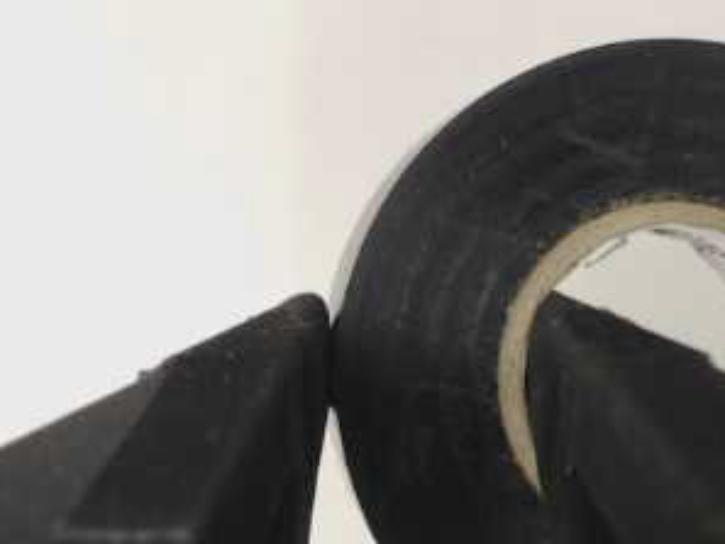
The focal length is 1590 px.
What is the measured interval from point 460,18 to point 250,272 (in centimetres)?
5.3

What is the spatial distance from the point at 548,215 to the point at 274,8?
0.096 m

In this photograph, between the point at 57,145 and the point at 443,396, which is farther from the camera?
the point at 57,145

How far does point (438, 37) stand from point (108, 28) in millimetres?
52

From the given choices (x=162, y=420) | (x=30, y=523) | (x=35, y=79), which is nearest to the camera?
(x=30, y=523)

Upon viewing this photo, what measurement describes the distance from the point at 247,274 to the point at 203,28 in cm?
3.8

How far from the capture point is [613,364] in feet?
0.409

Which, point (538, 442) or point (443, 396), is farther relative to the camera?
point (443, 396)

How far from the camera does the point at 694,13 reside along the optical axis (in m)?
0.266

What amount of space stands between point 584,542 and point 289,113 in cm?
13.2

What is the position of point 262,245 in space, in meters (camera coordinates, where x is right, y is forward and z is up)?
(-0.015, 0.242, 0.004)

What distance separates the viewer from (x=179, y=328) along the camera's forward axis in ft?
0.780

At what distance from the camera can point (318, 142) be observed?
24.6 cm

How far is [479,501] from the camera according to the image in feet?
0.527

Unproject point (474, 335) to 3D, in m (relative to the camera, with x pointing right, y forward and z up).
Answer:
(0.011, 0.161, -0.006)

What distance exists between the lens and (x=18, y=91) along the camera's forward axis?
233mm

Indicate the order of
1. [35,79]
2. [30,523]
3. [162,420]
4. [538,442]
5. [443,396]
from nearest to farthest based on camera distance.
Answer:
[30,523] → [162,420] → [538,442] → [443,396] → [35,79]

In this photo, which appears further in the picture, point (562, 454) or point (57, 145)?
point (57, 145)

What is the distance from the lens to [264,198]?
24.3 centimetres

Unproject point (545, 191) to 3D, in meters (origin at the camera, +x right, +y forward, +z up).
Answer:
(0.019, 0.162, 0.008)

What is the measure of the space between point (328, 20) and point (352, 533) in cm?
7.9

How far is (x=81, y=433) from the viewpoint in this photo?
110 mm

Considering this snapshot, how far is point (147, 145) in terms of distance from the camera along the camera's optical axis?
238 mm
